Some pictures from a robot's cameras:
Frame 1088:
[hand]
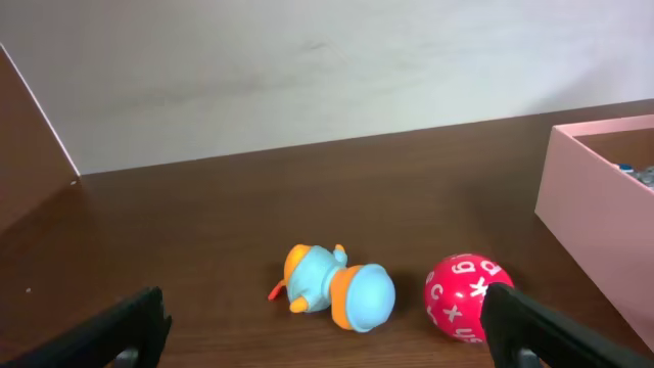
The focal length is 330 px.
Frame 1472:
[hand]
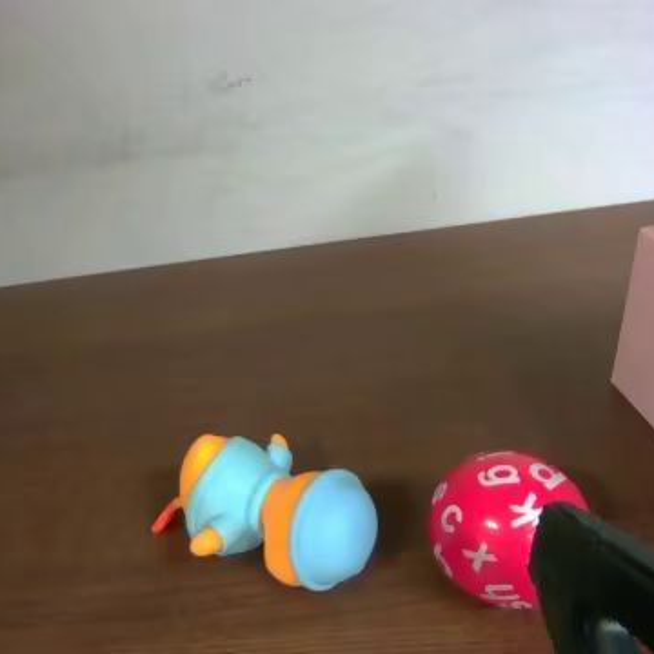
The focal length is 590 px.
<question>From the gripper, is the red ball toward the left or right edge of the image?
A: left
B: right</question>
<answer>B</answer>
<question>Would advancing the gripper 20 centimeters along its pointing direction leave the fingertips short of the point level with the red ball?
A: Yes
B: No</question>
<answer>B</answer>
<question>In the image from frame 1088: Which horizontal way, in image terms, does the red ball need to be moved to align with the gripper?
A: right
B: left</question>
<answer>B</answer>
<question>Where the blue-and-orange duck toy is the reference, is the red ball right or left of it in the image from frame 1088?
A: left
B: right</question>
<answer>B</answer>
